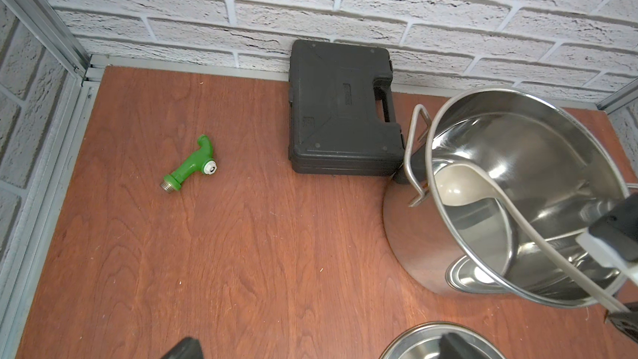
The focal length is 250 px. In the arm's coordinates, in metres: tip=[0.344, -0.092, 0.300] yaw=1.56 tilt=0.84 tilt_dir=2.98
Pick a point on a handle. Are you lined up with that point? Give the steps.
Handle: at (408, 169)
Spot straight below the gripper: (289, 312)
Error right in the image ~ 0.114 m
Error up in the image ~ 0.138 m
Image right, in the arm's axes = (cos(yaw), sin(yaw)) = (cos(1.56), sin(1.56)) = (0.011, 1.000)
Image up, in the arm's axes = (-sin(yaw), cos(yaw)) = (-1.000, 0.011)
Move = error right * image right + error up * image up = 0.114 * (0.011, 1.000) + 0.138 * (-1.000, 0.011) = (-0.137, 0.116) m
Goal = tip + move = (0.344, -0.092) + (-0.137, 0.116) = (0.207, 0.024) m
Length of the move = sqrt((-0.137)**2 + 0.116**2) = 0.180 m
Lined up (within 0.02 m)? 0.180 >= 0.02, so no
